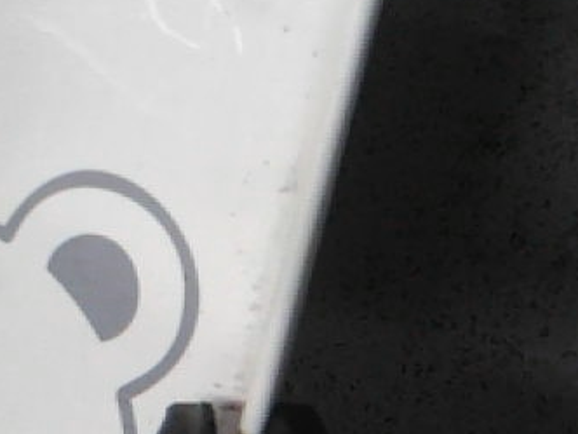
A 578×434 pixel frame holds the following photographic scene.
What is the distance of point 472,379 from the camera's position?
212 mm

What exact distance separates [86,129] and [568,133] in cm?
13.0

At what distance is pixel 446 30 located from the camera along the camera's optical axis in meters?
0.26

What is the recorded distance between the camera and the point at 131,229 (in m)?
0.14

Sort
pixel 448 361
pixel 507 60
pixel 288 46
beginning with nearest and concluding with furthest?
pixel 288 46
pixel 448 361
pixel 507 60

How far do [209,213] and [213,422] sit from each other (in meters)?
0.04

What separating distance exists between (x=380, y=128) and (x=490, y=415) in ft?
0.31

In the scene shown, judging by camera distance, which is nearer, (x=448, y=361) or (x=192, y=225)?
(x=192, y=225)

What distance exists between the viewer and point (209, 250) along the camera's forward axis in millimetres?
138

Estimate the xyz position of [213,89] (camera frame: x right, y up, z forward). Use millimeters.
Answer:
(-12, 20, 135)

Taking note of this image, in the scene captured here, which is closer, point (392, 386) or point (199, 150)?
point (199, 150)

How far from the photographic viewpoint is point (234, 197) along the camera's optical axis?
13.6 cm

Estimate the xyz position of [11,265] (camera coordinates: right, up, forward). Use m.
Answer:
(-0.048, -0.008, 0.145)

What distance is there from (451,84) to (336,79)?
0.13 m

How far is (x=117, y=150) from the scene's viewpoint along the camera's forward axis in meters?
0.14

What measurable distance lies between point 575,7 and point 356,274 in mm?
95

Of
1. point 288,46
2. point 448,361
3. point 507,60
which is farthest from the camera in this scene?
point 507,60

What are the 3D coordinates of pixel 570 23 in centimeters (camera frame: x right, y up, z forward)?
(7.5, 5.1, 23.7)

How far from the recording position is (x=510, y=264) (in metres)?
0.21

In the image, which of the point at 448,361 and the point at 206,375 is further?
the point at 448,361

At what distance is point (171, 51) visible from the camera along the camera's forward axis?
0.14 meters

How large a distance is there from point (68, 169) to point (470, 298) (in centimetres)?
11.3

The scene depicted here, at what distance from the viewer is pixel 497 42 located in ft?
0.83
